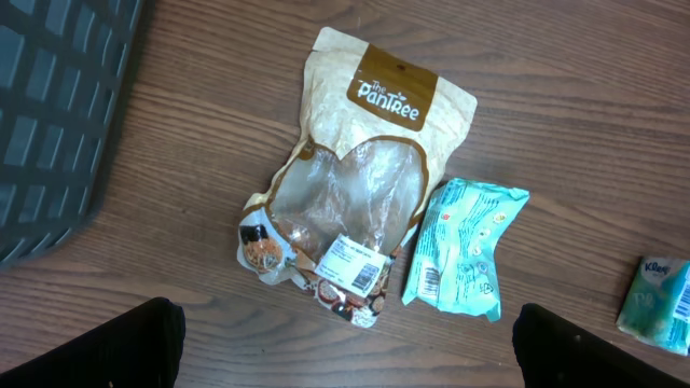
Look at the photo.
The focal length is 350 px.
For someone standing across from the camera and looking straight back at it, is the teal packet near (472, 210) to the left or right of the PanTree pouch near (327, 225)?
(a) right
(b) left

b

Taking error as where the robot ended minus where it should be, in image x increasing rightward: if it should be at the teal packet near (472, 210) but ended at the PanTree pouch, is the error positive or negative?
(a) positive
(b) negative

b

